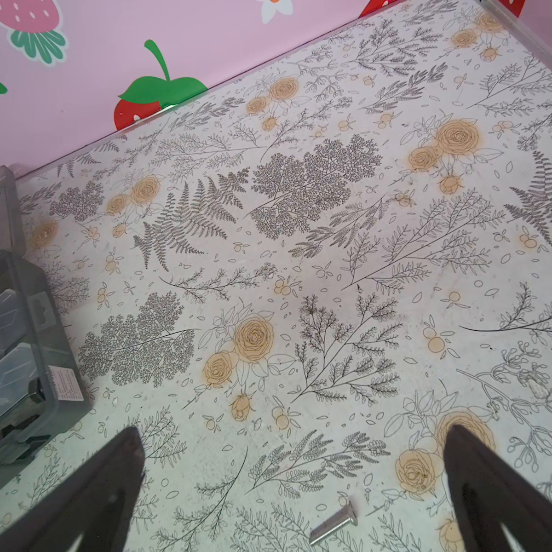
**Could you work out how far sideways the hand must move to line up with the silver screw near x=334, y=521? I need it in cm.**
Should be 2.8 cm to the right.

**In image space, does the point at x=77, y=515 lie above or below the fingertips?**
In the 2D image, the point at x=77, y=515 is below the fingertips.

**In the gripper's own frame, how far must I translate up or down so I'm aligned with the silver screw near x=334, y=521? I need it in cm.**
The gripper should go 16.1 cm down.

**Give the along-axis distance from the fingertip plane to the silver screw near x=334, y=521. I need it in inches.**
The silver screw near x=334, y=521 is 2.4 in ahead.

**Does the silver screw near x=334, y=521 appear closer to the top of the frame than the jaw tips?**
No.

